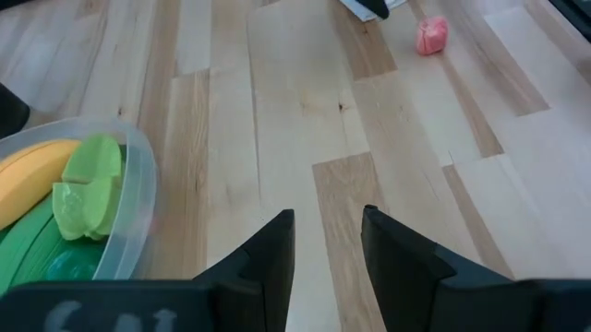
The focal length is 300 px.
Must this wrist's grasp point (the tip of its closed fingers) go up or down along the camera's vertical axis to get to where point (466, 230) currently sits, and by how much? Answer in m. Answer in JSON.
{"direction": "down", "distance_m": 0.019}

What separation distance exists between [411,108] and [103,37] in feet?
1.326

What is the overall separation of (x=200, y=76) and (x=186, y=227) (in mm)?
166

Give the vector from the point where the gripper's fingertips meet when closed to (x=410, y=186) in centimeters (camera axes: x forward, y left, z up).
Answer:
(9.8, -6.8, 0.7)

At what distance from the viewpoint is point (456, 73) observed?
24.5 centimetres

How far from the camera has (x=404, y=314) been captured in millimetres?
72

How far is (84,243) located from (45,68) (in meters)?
0.328

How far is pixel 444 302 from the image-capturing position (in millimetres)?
55

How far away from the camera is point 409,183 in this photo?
8.23 inches

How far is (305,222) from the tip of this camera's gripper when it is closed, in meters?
0.105

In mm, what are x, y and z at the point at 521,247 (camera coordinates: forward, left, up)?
(175, -132, -47)

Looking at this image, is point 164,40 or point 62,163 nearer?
point 62,163

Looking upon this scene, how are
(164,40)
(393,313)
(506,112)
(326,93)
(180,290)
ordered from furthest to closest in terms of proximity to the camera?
1. (164,40)
2. (326,93)
3. (506,112)
4. (393,313)
5. (180,290)

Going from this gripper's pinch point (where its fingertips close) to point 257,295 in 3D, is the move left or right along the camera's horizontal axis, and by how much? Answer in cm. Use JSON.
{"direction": "left", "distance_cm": 1.8}

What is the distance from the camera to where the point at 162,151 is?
27.5 centimetres

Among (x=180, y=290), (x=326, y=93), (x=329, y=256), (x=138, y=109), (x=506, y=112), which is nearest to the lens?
(x=180, y=290)

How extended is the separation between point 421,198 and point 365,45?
0.160 m

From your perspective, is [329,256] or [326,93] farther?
[326,93]

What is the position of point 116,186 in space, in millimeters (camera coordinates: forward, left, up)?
(197, 120, -12)

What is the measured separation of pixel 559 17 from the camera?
0.816ft

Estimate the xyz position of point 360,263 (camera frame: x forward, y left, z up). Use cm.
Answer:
(19.2, -4.0, -6.0)

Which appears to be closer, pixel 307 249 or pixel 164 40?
pixel 307 249

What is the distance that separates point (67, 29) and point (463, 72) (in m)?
0.518

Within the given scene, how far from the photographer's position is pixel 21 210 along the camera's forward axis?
0.657 feet

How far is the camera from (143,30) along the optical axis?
1.250 feet

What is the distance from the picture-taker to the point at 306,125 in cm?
25.3

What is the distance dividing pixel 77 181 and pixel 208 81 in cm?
15.8
